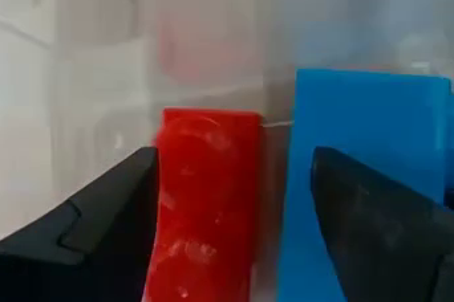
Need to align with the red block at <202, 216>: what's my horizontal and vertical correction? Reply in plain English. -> Needs 0.010 metres left and 0.021 metres down to point at the red block at <202, 216>.
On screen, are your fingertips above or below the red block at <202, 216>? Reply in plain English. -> The fingertips appear above the red block at <202, 216> in the picture.
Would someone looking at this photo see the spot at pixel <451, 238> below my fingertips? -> Yes.
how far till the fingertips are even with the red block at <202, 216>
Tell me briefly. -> Roughly 0.009 metres.
